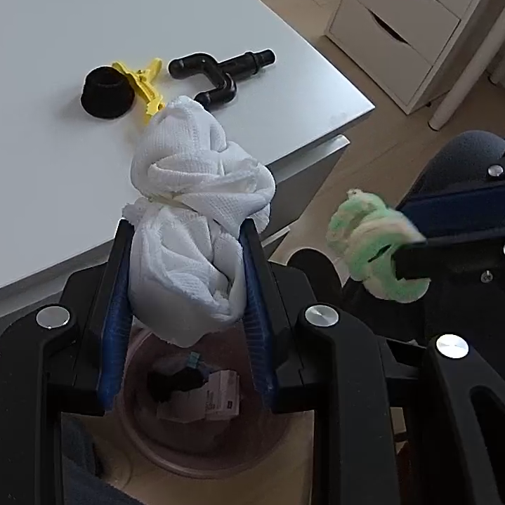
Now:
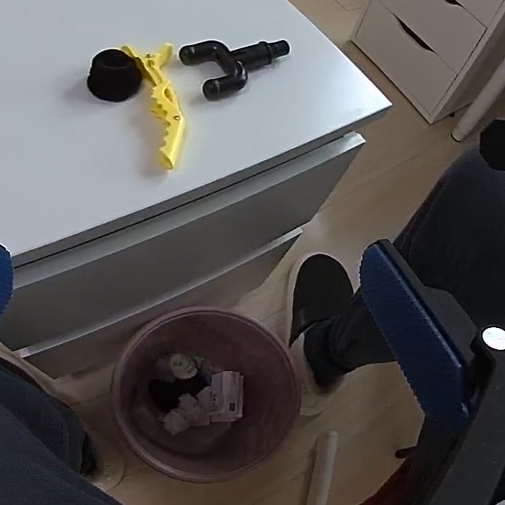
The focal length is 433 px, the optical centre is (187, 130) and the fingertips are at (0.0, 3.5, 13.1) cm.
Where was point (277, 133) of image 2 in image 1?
[267, 141]
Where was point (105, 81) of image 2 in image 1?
[99, 98]
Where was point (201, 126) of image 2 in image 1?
[193, 139]
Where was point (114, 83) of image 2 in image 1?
[108, 101]
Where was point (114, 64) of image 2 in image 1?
[108, 82]
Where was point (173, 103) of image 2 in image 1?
[166, 118]
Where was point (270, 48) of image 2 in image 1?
[256, 58]
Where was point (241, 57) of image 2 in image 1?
[229, 69]
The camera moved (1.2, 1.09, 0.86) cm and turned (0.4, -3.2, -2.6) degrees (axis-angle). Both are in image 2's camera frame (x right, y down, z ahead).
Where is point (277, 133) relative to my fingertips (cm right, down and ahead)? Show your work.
In image 1: (267, 141)
Lens distortion: small
Without the rotation = (267, 141) rotated by (-0.4, 3.2, 2.6) degrees = (292, 148)
Shift in x = 292 - 277 = 15 px
Pixels from centre = 292 - 187 = 105 px
Depth = (focal length · move right - pixels from centre · move ahead) / shift = (433 · 1.2 - 105 · 0.86) / 15 = (519.6 - 90.3) / 15 = 429.3 / 15 = 28.6 cm
Right of the camera = (x - centre x) · depth / focal length = (277 - 187) · 28.6 / 433 = 5.9 cm
Down from the camera = (y - centre y) · depth / focal length = (133 - 130) · 28.6 / 433 = 0.2 cm
From the fingertips = (right, down, depth) - fingertips = (5.9, 0.2, 28.6) - (0.0, 3.5, 13.1) = (5.9, -3.3, 15.5) cm
Between the fingers? no
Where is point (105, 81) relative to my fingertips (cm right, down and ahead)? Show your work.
In image 1: (99, 98)
Lens distortion: too large to triangulate
Depth by eye ≈ 27.9 cm
Right of the camera = (x - centre x) · depth / focal length = (105 - 187) · 27.9 / 433 = -5.3 cm
Down from the camera = (y - centre y) · depth / focal length = (81 - 130) · 27.9 / 433 = -3.2 cm
From the fingertips = (right, down, depth) - fingertips = (-5.3, -3.2, 27.9) - (0.0, 3.5, 13.1) = (-5.3, -6.7, 14.8) cm
Between the fingers? no
